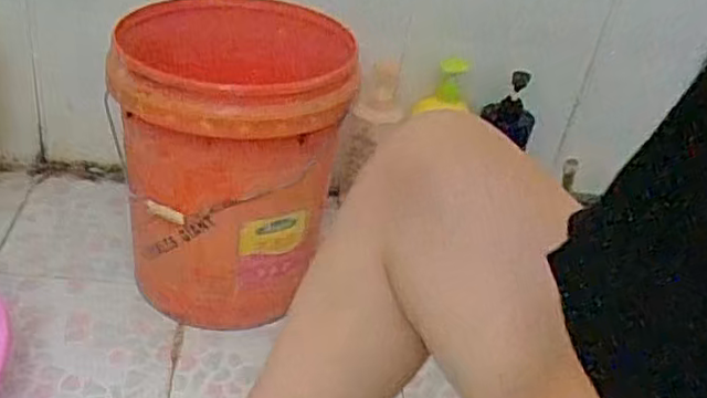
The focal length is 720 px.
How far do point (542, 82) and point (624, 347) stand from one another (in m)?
0.90

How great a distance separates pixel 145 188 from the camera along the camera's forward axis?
2.736 feet

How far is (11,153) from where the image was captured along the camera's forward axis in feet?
3.67

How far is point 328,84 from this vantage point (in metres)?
0.82

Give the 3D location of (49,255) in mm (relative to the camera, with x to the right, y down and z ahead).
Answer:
(-453, 83, 1009)

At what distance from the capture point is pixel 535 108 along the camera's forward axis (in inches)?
47.25

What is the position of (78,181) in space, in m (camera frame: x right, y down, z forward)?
(-0.472, -0.031, 1.180)

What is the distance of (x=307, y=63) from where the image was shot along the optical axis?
104.9 cm

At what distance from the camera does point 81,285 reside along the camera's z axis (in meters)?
0.98

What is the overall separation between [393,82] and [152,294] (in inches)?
19.33

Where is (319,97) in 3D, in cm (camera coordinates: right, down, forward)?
(-4.0, -11.1, 80.0)

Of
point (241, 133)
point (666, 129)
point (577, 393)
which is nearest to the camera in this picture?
point (666, 129)

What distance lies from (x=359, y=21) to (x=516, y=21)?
31.0 cm

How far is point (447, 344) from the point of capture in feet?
1.57

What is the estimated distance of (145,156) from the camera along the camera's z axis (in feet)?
2.62

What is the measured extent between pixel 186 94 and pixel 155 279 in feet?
0.98

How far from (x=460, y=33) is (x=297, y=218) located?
42.8cm

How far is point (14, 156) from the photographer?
3.693 ft

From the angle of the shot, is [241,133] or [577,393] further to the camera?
[241,133]

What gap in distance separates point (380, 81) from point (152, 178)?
429 millimetres

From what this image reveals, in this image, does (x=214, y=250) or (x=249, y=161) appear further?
(x=214, y=250)

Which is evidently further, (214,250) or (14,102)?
(14,102)

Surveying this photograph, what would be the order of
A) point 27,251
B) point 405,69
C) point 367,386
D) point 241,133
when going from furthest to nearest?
point 405,69, point 27,251, point 241,133, point 367,386
